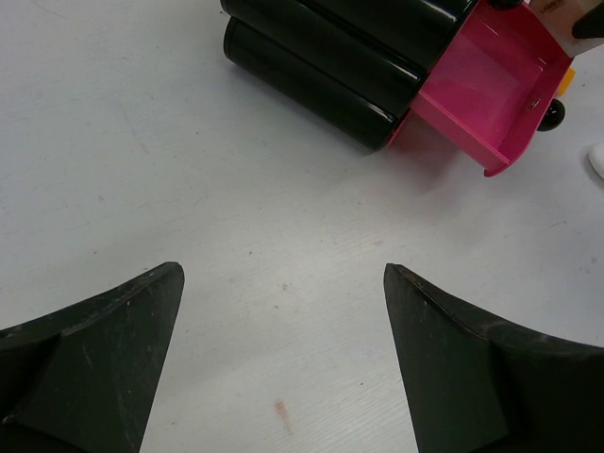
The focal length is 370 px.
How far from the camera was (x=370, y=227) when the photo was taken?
1.215 ft

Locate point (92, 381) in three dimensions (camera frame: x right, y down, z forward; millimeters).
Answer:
(-48, 36, 87)

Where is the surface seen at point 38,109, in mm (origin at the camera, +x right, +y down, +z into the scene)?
(-255, -121, 365)

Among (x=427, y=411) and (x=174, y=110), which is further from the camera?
(x=174, y=110)

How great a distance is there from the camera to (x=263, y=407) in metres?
0.308

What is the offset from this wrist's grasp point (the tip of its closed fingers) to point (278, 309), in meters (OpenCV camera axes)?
(-0.009, 0.054, 0.185)

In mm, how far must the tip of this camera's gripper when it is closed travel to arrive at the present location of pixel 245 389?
202

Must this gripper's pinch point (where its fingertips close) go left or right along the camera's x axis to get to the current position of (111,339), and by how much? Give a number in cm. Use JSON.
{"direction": "left", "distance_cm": 4.2}

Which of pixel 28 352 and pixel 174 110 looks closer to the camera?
pixel 28 352

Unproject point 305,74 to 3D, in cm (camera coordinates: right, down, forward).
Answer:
(1.0, -14.7, 34.7)

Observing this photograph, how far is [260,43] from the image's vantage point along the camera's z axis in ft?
1.131

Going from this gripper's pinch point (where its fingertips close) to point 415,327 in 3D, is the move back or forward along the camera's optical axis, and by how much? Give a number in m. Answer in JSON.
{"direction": "back", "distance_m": 0.039}

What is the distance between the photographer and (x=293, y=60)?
34.3cm

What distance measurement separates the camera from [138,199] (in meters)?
0.350

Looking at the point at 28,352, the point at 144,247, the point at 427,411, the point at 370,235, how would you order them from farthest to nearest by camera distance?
the point at 370,235, the point at 144,247, the point at 427,411, the point at 28,352

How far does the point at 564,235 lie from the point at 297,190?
0.960 feet

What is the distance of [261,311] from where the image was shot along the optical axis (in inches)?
13.07

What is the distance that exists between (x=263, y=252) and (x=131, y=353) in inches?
9.60

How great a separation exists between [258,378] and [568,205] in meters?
0.381

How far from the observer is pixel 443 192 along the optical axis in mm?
393

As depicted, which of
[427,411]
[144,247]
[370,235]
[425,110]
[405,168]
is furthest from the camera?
[405,168]

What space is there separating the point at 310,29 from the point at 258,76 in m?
0.097

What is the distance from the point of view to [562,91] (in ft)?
1.475

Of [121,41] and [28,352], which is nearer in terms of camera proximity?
[28,352]

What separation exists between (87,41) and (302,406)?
428mm

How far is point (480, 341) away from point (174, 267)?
111mm

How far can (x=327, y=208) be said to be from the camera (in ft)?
1.217
